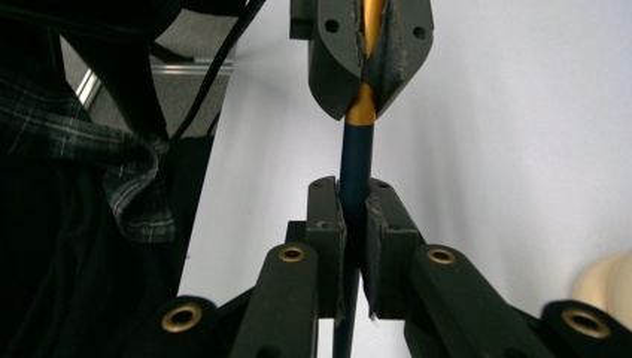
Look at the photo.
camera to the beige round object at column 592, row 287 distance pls I'd estimate 20.3 centimetres.
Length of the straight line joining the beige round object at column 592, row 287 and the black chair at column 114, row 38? About 45.2 centimetres, straight-line.
